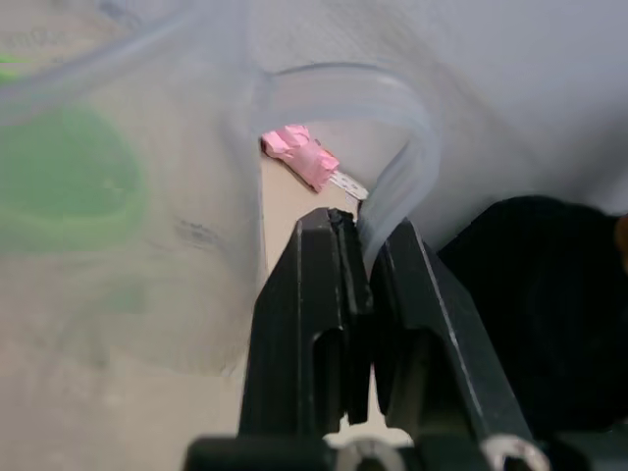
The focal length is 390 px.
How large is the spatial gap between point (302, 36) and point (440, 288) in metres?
0.563

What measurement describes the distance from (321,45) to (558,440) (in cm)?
58.0

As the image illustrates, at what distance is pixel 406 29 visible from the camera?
0.555 meters

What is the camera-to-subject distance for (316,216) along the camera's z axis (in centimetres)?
7.5

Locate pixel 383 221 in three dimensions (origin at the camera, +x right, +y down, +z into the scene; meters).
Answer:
(0.012, -0.002, 0.070)

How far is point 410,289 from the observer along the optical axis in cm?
6.1

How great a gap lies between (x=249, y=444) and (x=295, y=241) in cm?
3.2

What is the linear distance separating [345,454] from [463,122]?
68.0 centimetres

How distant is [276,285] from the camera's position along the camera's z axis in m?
0.064

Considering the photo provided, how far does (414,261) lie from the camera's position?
0.213 ft

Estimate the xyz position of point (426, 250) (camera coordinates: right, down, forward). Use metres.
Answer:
(0.019, 0.003, 0.067)

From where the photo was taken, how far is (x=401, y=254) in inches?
2.59

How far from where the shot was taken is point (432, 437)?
56mm

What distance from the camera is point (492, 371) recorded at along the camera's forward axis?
2.38 inches

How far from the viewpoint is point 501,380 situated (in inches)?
2.39

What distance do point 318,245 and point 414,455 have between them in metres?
0.035

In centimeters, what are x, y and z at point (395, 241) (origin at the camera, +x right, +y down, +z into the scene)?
(1.4, 0.2, 6.8)
